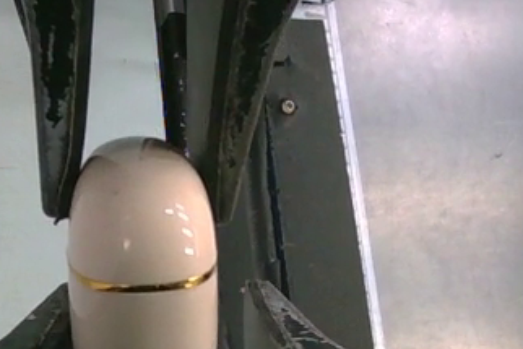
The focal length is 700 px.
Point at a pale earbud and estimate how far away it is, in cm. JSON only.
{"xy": [140, 224], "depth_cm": 10.0}
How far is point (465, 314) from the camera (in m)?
0.483
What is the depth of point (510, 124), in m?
0.546
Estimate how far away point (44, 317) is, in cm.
12.3
